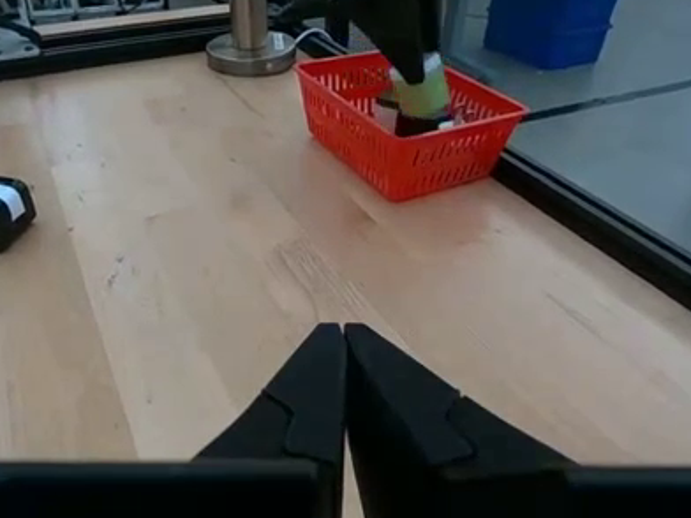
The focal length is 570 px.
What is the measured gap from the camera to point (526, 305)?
0.33 m

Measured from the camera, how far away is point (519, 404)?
0.903 ft

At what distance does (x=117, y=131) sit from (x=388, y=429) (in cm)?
46.5

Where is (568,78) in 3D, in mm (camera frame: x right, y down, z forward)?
(1115, -914, 2978)

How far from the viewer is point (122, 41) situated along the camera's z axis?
1.970 feet

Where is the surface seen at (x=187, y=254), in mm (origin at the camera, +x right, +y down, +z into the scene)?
(-98, -3, 344)

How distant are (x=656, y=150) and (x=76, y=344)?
8.407ft

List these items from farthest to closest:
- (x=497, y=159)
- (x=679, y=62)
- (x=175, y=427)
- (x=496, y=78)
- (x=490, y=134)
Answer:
(x=679, y=62), (x=496, y=78), (x=497, y=159), (x=490, y=134), (x=175, y=427)

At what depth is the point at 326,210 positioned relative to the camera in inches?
15.51

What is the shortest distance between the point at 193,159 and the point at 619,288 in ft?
1.01

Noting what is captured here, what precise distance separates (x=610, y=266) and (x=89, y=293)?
12.25 inches

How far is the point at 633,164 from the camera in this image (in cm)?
228.6

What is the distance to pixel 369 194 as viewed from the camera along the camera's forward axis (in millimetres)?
412

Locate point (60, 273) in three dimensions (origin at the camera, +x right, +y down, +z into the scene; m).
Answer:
(-0.168, 0.009, 0.320)

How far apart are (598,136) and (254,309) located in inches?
97.63

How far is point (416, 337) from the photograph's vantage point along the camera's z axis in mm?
304

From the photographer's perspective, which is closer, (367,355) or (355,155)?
(367,355)

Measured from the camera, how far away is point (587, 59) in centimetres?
317.5

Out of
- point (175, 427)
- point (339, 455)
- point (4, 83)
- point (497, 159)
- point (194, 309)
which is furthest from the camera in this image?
point (4, 83)

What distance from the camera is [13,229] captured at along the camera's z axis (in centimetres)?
33.2

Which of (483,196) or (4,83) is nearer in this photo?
(483,196)

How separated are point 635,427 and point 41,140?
45.8cm

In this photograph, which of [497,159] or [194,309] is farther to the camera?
[497,159]
